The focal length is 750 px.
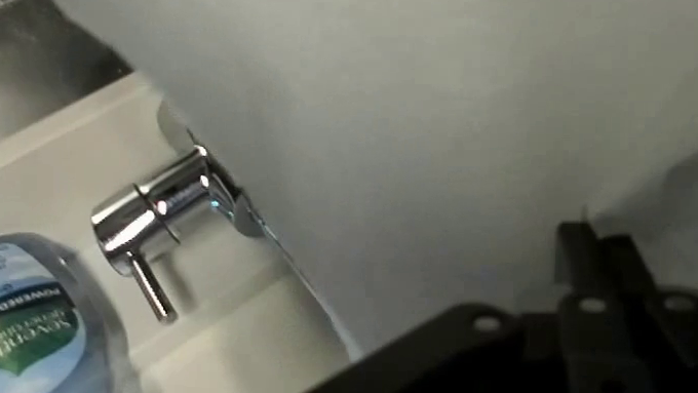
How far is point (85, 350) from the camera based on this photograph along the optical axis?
0.47 meters

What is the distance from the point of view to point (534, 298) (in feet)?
0.58

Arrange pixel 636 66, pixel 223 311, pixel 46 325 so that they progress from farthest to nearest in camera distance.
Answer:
pixel 223 311 > pixel 46 325 > pixel 636 66

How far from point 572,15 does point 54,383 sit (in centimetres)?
38.1

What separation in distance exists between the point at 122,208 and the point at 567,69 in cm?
37.6

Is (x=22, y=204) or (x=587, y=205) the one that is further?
(x=22, y=204)

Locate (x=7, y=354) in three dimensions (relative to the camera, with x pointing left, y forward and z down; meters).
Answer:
(0.189, 0.454, 0.089)

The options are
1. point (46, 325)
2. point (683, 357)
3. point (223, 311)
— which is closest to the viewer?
point (683, 357)

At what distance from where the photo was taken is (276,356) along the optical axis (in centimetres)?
52.2

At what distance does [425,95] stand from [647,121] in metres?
0.05

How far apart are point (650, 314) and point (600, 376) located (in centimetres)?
2.9

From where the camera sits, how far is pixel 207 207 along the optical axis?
50.5 cm

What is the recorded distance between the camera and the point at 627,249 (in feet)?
0.48

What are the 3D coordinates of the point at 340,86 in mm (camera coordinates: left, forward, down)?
(2, 170, -25)

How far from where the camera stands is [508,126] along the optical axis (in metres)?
0.17

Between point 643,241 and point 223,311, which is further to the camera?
point 223,311

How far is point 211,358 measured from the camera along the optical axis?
52.6 centimetres

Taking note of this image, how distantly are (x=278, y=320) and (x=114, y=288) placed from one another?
11.0 centimetres

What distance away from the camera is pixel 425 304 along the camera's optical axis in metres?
0.18

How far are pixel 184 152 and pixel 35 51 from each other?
7.95 inches

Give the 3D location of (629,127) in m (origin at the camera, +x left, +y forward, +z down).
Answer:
(-0.063, 0.163, -0.016)

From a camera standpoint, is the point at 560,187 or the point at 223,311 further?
the point at 223,311

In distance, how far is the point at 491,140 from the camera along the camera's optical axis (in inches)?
6.68
